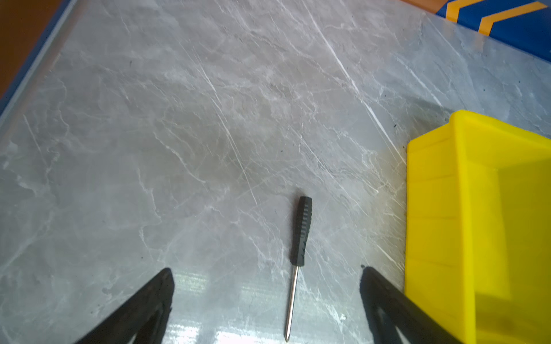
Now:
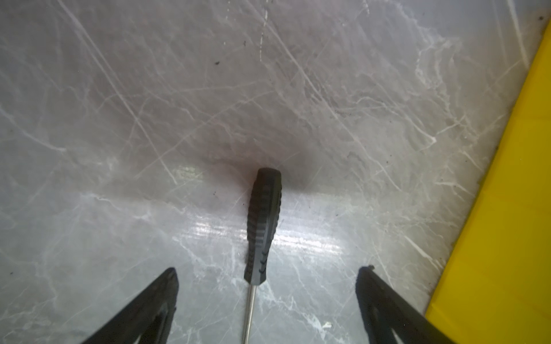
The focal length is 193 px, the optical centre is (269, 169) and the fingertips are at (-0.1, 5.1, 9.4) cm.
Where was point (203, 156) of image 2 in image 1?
[271, 190]
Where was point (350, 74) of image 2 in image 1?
[336, 160]
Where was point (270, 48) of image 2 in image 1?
[303, 147]
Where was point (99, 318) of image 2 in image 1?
[186, 301]
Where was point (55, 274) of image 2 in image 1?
[170, 260]
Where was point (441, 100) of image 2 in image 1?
[375, 174]
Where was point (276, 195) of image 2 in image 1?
[310, 210]
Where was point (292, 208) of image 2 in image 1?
[315, 222]
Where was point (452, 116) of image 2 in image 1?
[382, 181]
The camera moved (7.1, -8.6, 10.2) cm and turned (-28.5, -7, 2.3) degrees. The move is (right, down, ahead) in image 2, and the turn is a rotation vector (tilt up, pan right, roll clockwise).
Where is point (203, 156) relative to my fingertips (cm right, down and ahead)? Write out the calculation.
Same point in image 1: (271, 190)
Lens distortion: small
Corrected for the turn = (271, 190) rotated by (28.5, 7, -2.3) degrees = (295, 89)
Parallax in x = 295 - 203 = 92 px
Pixels from centre = 295 - 269 = 26 px
Depth = (focal length * move right - pixels from centre * move ahead) / parallax = (193 * 7.1 - 26 * 10.2) / 92 = (1370.3 - 265.2) / 92 = 1105.1 / 92 = 12.0 cm
Right of the camera = (x - centre x) * depth / focal length = (203 - 269) * 12.0 / 193 = -4.1 cm
Down from the camera = (y - centre y) * depth / focal length = (156 - 169) * 12.0 / 193 = -0.8 cm
From the fingertips = (right, down, depth) - fingertips = (-4.1, -0.8, 12.0) - (-0.1, 5.1, 9.4) = (-4.0, -5.9, 2.6) cm
Between the fingers? no
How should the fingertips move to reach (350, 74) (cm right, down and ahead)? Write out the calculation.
Same point in image 1: (336, 160)
Lens distortion: small, but non-square pixels can throw off triangulation
Estimated depth ~ 11.4 cm
Right of the camera ~ 4.8 cm
Down from the camera ~ -5.2 cm
From the fingertips = (right, down, depth) - fingertips = (4.8, -5.2, 11.4) - (-0.1, 5.1, 9.4) = (4.9, -10.3, 2.0) cm
Between the fingers? no
